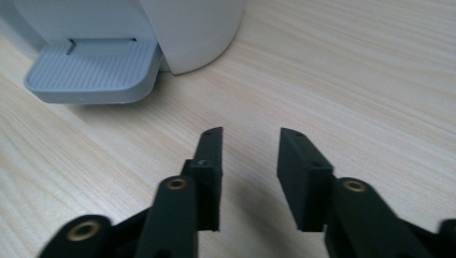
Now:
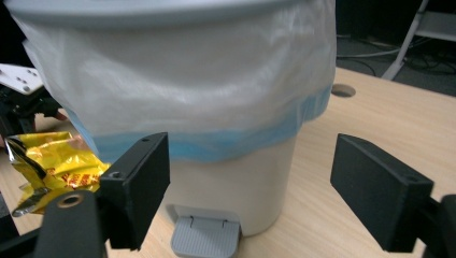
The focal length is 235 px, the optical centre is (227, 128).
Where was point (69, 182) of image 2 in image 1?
out of view
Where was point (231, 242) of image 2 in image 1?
[140, 66]
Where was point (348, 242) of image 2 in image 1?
[342, 65]
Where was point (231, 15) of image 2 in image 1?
out of view
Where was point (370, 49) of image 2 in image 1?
out of view
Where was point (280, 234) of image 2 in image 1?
[234, 67]
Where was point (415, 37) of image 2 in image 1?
out of view
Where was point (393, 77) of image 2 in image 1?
out of view
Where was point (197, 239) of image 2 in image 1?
[77, 69]
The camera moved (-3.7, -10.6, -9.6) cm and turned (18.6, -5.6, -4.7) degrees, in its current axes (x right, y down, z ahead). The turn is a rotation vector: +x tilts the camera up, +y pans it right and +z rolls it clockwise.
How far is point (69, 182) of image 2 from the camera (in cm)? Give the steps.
Same point in image 1: out of view, so can't triangulate
Depth by eye ~ 27.2 cm
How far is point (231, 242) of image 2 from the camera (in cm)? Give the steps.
Same point in image 1: (140, 66)
Lens distortion: small
Corrected for the turn = (140, 66) rotated by (-18.6, 5.6, 4.7) degrees = (170, 139)
Parallax in y = 139 - 242 = -103 px
Pixels from centre = 139 - 128 = 11 px
Depth = (focal length * move down - pixels from centre * move ahead) / parallax = (235 * (-10.6) - 11 * (-9.6)) / (-103) = (-2491 - (-105.6)) / (-103) = -2385.4 / (-103) = 23.2 cm
